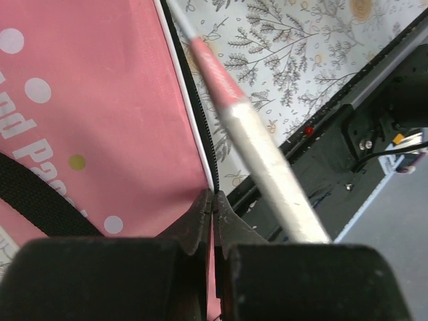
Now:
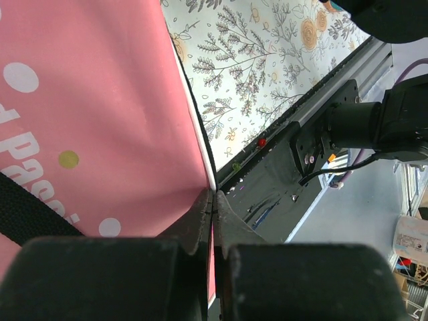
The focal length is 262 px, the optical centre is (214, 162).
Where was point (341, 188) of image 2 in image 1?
[412, 172]
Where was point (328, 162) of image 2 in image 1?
[394, 144]
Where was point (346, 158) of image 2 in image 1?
[418, 138]
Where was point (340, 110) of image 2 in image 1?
[406, 84]
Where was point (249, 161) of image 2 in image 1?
[295, 151]
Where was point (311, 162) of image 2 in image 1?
[368, 147]
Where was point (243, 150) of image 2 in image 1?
[288, 141]
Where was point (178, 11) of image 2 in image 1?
[205, 12]
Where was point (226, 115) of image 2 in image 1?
[264, 108]
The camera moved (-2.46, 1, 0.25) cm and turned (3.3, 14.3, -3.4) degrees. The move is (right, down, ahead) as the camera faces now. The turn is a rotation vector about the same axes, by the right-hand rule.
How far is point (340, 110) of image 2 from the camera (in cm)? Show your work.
In image 1: (406, 84)
Lens distortion: small
Without the rotation = (406, 84) rotated by (-3.3, -14.3, 3.4) degrees = (321, 117)
Disparity in x = 321 − 340 = -19 px
Pixels from centre = 321 − 214 = 107 px
Depth = (focal length × move right − pixels from centre × move ahead) ÷ disparity = (262 × (-2.46) − 107 × 0.25) ÷ (-19) = (-644.52 − 26.75) ÷ (-19) = -671.27 ÷ (-19) = 35.3 cm
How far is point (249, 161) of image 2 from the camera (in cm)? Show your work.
In image 1: (295, 151)
Lens distortion: small
Without the rotation = (295, 151) rotated by (-3.3, -14.3, 3.4) degrees = (227, 169)
Disparity in x = 227 − 249 = -22 px
Pixels from centre = 227 − 214 = 13 px
Depth = (focal length × move right − pixels from centre × move ahead) ÷ disparity = (262 × (-2.46) − 13 × 0.25) ÷ (-22) = (-644.52 − 3.25) ÷ (-22) = -647.77 ÷ (-22) = 29.4 cm
